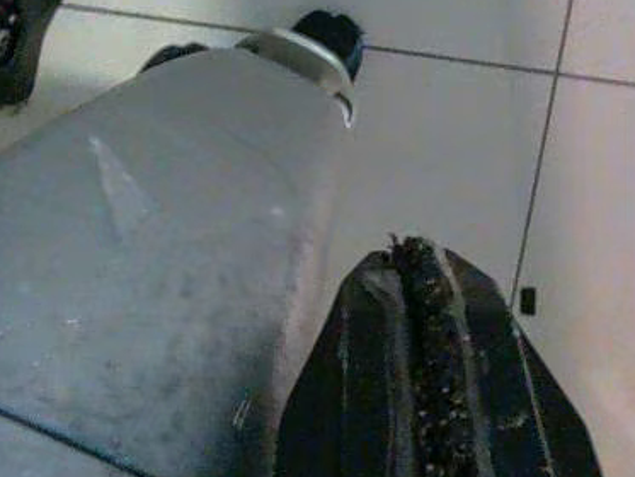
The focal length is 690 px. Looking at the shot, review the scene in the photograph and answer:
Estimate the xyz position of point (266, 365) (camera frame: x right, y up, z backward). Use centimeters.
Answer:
(-0.7, -1.8, -10.1)

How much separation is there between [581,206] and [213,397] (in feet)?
1.99

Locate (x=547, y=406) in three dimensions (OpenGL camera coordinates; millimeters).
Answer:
(25, -18, -75)

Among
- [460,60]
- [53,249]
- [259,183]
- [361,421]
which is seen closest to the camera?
[361,421]

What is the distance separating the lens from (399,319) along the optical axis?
0.274 ft

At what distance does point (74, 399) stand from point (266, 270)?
0.04 meters

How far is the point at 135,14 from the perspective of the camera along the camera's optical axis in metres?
0.59

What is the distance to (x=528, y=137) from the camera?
62.9 centimetres

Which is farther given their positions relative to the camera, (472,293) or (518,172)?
(518,172)

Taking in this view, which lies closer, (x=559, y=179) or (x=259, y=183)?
(x=259, y=183)

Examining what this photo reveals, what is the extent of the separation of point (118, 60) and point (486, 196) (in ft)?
1.17

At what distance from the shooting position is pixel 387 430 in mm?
71

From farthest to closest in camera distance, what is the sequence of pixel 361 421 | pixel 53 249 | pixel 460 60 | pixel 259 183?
1. pixel 460 60
2. pixel 259 183
3. pixel 53 249
4. pixel 361 421

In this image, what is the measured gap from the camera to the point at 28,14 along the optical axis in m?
0.58

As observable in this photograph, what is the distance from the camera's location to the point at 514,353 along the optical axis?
7.9cm

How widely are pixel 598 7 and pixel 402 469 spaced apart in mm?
631

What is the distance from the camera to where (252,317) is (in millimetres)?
108

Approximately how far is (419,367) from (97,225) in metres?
0.06

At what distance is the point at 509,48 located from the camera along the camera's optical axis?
61.3 cm

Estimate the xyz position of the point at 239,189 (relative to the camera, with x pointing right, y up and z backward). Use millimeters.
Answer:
(-16, 10, -141)

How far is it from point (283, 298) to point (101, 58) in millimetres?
552

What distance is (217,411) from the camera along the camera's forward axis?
9.2 cm
